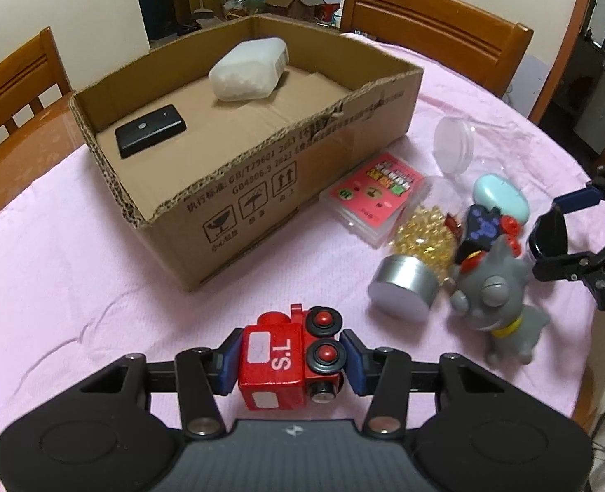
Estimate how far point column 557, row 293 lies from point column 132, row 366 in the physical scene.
0.293m
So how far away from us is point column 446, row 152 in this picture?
0.243m
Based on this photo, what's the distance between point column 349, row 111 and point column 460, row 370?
0.161m
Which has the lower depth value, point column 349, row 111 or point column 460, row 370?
point column 460, row 370
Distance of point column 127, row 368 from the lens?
0.079m
